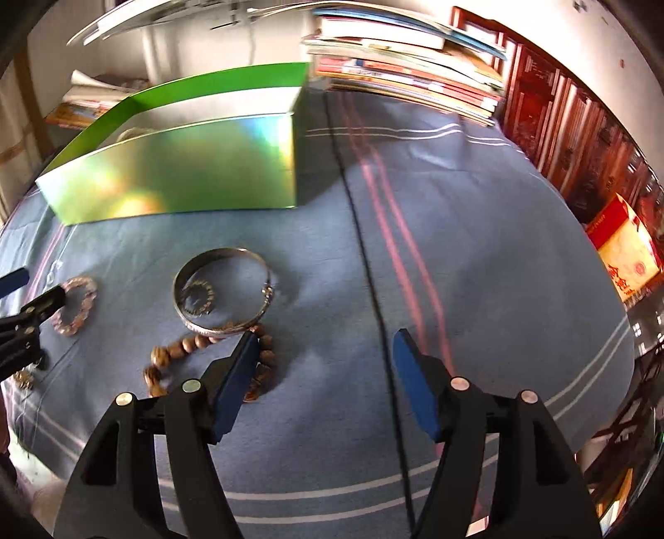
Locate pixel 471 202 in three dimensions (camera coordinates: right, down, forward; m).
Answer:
(0.130, -0.060, 0.200)

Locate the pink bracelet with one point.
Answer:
(77, 307)

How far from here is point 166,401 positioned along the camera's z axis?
0.198ft

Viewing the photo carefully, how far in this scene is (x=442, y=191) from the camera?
20.5cm

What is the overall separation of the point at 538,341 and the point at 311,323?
0.156 metres

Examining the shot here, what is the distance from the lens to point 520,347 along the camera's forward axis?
125 millimetres

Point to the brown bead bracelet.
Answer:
(195, 346)

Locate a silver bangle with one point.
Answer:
[224,290]

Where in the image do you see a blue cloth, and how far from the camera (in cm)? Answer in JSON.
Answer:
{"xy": [457, 232], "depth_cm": 17.7}

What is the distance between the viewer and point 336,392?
112 mm

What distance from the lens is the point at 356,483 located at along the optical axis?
0.086 m

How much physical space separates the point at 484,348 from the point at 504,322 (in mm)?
26

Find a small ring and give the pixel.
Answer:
(199, 295)

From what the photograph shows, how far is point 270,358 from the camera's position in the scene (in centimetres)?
11.9

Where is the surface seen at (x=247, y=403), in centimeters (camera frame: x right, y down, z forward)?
(-3.9, 6.4, 10.7)

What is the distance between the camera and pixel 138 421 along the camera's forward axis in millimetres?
54

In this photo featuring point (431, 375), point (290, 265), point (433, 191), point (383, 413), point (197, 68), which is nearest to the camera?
point (431, 375)

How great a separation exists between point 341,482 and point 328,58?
476mm

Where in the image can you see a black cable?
[374,290]

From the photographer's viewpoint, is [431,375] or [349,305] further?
[349,305]

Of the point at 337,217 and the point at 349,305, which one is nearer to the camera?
the point at 349,305

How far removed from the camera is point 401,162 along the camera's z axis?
225 millimetres

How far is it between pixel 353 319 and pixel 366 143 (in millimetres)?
194
